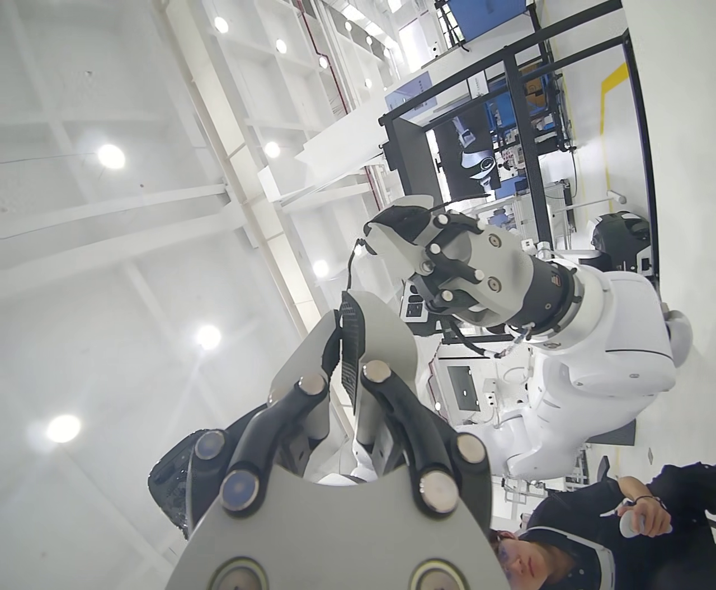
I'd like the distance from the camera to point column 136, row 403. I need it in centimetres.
Point column 136, row 403 sits about 234.1 cm away.
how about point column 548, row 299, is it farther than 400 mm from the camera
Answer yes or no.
no
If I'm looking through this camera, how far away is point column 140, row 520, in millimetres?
2220 mm.
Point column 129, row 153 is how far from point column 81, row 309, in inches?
~60.8 in
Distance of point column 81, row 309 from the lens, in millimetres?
Looks like 2178 mm.
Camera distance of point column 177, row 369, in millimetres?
The depth is 2593 mm.
